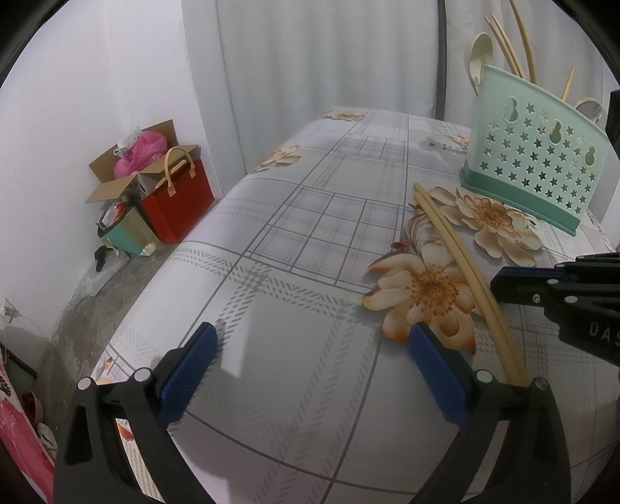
Query: Is the spot at pixel (x=211, y=91) at a shallower depth than the spot at pixel (x=300, y=176)?
Result: no
Query: Now determine: the spot at pixel (x=296, y=122) or the spot at pixel (x=474, y=292), which is farther from the camera?
Result: The more distant is the spot at pixel (x=296, y=122).
Query: What's the depth to the spot at pixel (x=201, y=207)?
Result: That's 106.1 cm.
Query: What's the distance to the spot at pixel (x=337, y=278) from the camera position?
Result: 14.6 cm, roughly.
Query: Is the spot at pixel (x=372, y=87) nearer than 32 cm to the camera or not?
Result: no
